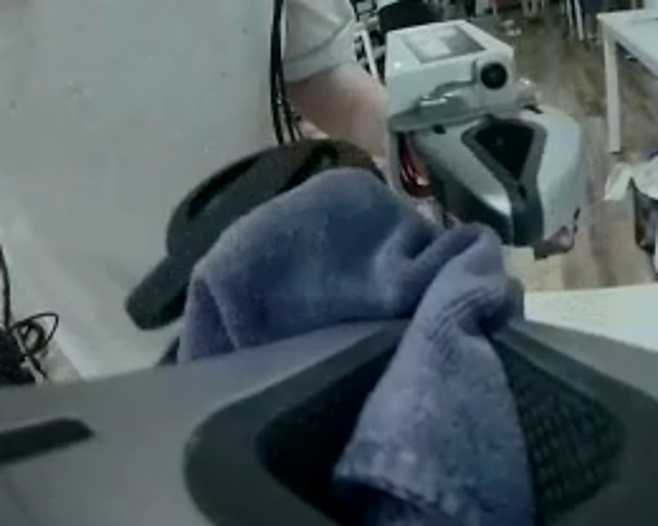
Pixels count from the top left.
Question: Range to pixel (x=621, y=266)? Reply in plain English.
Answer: From the lens, pixel (x=621, y=266) is about 44.8 in away.

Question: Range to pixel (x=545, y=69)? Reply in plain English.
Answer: From the lens, pixel (x=545, y=69) is about 108.3 in away.

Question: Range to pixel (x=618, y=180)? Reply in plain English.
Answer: From the lens, pixel (x=618, y=180) is about 39.1 in away.

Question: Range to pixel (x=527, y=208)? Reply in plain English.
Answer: From the lens, pixel (x=527, y=208) is about 5.2 in away.

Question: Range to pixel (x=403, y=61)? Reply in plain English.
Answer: From the lens, pixel (x=403, y=61) is about 8.6 in away.

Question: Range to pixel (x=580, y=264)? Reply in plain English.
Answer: From the lens, pixel (x=580, y=264) is about 48.5 in away.

